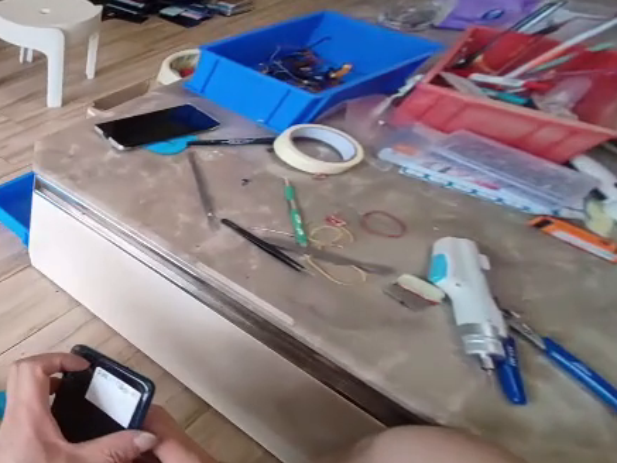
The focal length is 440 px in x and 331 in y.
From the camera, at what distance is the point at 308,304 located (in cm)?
53.1

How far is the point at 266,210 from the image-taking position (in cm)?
60.0

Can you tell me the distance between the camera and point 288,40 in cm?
87.1

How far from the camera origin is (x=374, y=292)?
1.897 ft

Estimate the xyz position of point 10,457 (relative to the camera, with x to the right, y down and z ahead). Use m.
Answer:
(-0.156, 0.194, 0.241)

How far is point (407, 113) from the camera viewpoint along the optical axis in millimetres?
804

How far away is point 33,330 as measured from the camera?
0.735 meters

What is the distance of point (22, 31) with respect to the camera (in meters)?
0.970

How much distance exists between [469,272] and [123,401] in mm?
407

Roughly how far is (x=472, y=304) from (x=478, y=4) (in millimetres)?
851

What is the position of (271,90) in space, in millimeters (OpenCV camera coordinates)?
(-33, -248, 683)

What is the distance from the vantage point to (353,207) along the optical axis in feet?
2.187

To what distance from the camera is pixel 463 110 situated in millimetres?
803

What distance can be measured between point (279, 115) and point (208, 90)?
0.118 m

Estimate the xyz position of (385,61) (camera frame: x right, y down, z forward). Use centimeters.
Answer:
(10.3, -33.7, 86.0)
